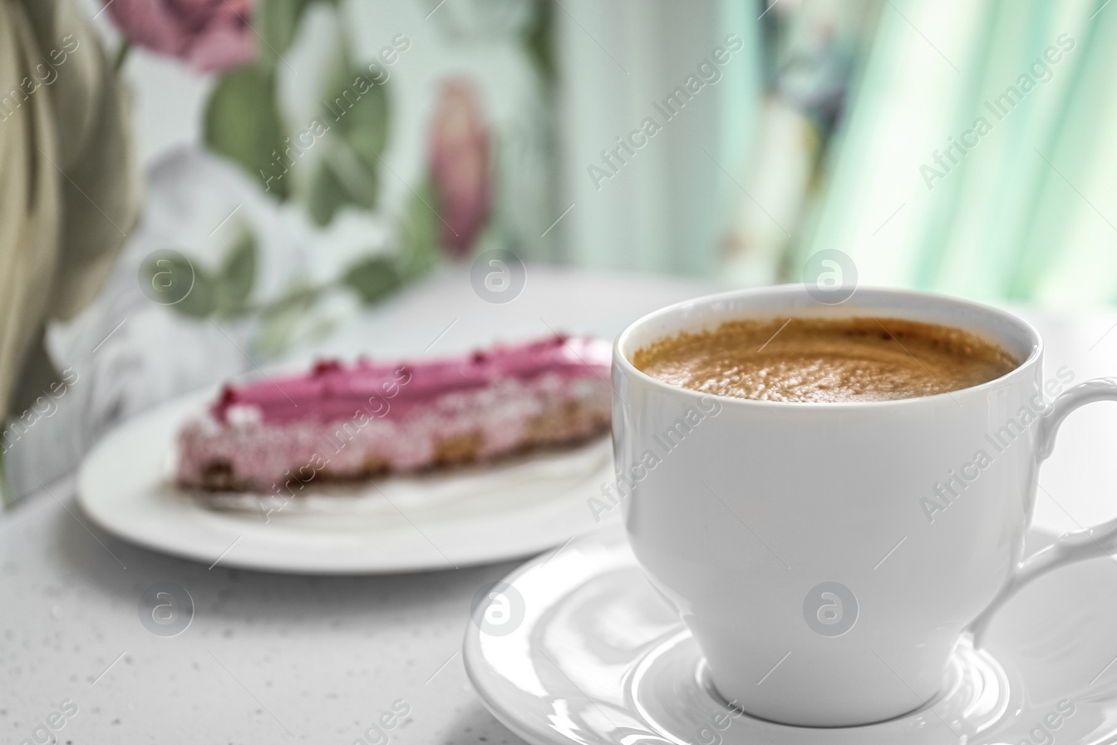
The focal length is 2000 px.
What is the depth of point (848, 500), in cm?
37.3
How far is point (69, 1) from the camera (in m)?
0.52
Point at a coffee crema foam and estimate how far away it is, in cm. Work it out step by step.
Location: (826, 359)
Edges: (635, 359), (1015, 359)
Apparent size = 1015 - 635 = 380 px
Physical size: about 7.9 cm
Distance from the camera = focal length * physical size / apparent size = 2000 * 7.9 / 380 = 41.6 cm
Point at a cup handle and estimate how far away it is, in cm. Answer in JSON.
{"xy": [1108, 528], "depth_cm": 40.1}
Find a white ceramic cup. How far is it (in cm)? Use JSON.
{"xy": [848, 508], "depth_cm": 37.4}
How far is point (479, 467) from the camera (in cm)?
54.6
